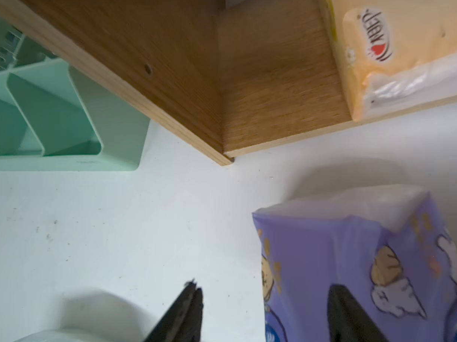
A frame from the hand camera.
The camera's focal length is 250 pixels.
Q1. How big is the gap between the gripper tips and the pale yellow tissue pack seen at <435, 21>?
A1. 145 mm.

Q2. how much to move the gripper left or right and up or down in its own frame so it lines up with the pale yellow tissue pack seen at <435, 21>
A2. Right: 86 mm and up: 88 mm.

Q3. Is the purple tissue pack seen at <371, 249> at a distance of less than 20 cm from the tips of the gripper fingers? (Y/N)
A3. Y.

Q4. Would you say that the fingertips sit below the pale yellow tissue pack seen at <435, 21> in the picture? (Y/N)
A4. Y.

